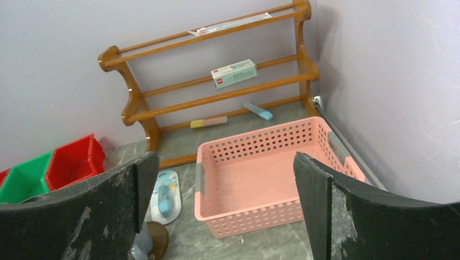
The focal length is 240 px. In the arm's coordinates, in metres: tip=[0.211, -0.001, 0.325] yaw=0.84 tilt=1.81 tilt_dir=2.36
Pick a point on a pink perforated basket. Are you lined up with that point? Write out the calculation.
Pink perforated basket: at (271, 168)
Where the gripper would land if it went straight down: below the image
Offset right in the image ≈ 0.023 m
Offset up in the image ≈ 0.284 m
Image right, in the arm's axes = (cos(yaw), sin(yaw)) = (cos(0.84), sin(0.84)) = (0.667, 0.745)
Image up, in the arm's axes = (-sin(yaw), cos(yaw)) = (-0.745, 0.667)
Move = offset right * image right + offset up * image up = 0.023 * (0.667, 0.745) + 0.284 * (-0.745, 0.667) = (-0.196, 0.207) m
Target = tip + move = (0.211, -0.001) + (-0.196, 0.207) = (0.015, 0.206) m
Distance to move = sqrt((-0.196)^2 + 0.207^2) = 0.285 m
Lined up (within 0.02 m)? 0.285 >= 0.02, so no
